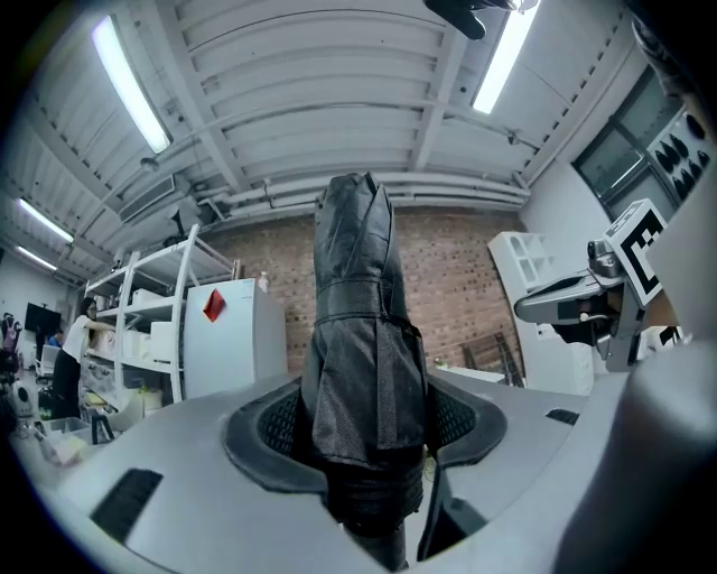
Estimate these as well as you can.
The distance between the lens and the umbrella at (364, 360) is 0.08 meters.
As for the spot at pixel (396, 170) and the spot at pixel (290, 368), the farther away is the spot at pixel (396, 170).
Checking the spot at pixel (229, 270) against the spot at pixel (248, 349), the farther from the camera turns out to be the spot at pixel (229, 270).
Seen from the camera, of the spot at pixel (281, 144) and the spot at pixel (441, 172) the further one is the spot at pixel (441, 172).
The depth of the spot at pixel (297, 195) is 1.45 meters.
